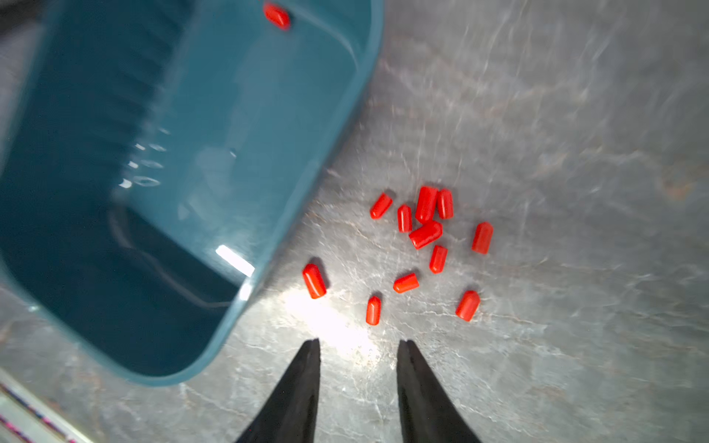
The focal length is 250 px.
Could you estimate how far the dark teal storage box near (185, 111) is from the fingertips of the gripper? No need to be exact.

21cm in a straight line.

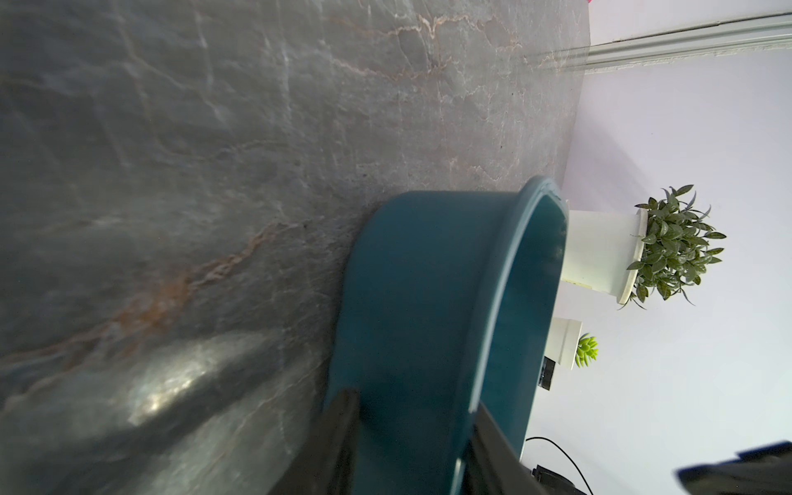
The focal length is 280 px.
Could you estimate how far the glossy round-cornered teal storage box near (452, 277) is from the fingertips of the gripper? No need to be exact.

5cm in a straight line.

